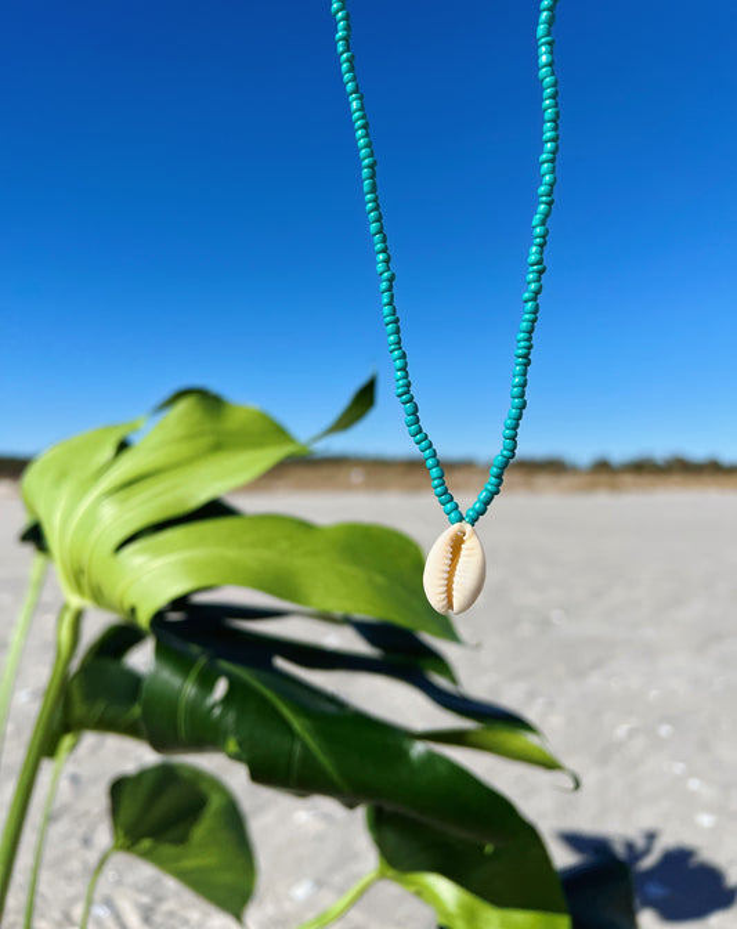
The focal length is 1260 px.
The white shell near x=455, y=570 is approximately 1.3 cm in width.
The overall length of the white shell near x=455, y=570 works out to 2.0 cm.
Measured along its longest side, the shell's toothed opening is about 1.8 cm.
